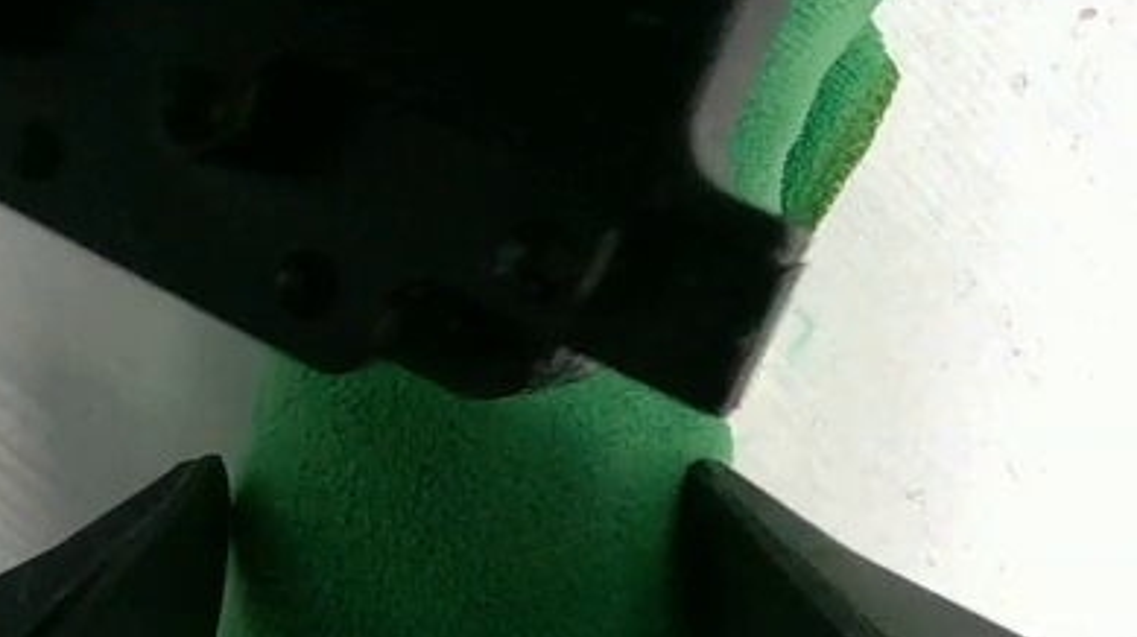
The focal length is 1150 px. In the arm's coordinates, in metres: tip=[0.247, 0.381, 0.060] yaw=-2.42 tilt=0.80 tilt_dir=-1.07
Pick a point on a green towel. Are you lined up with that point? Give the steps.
Green towel: at (454, 603)
Going straight down, the gripper lands at: (451, 489)
Error right in the image: about -0.003 m
Error up in the image: about -0.011 m
Image right, in the arm's axes = (cos(yaw), sin(yaw)) = (cos(-2.42), sin(-2.42)) = (-0.751, -0.661)
Image up, in the arm's axes = (-sin(yaw), cos(yaw)) = (0.661, -0.751)
Move = error right * image right + error up * image up = -0.003 * (-0.751, -0.661) + (-0.011) * (0.661, -0.751) = (-0.005, 0.010) m
Target = tip + move = (0.247, 0.381) + (-0.005, 0.010) = (0.242, 0.391) m
Distance to move = sqrt((-0.005)^2 + 0.010^2) = 0.011 m
Lined up (within 0.02 m)? 0.011 < 0.02, so yes
